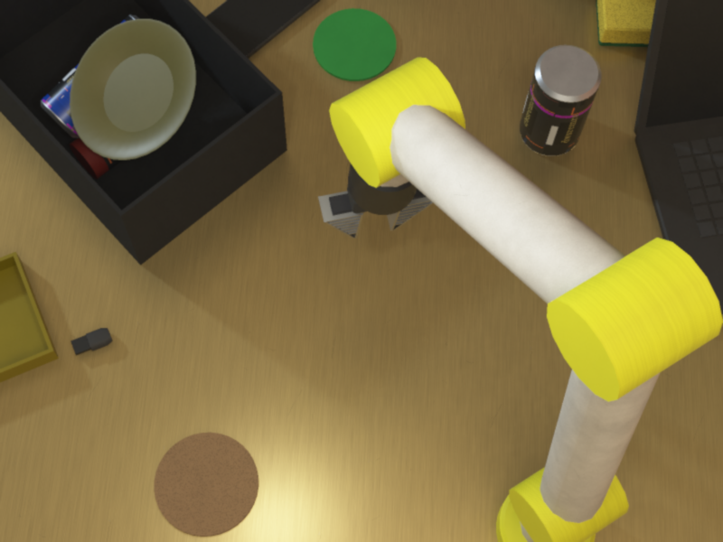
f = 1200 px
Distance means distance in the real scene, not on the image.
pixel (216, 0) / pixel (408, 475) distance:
0.6 m.
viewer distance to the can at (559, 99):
1.2 m.
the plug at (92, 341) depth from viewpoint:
1.2 m.
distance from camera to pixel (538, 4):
1.4 m.
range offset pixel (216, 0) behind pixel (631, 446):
0.2 m.
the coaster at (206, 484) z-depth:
1.1 m.
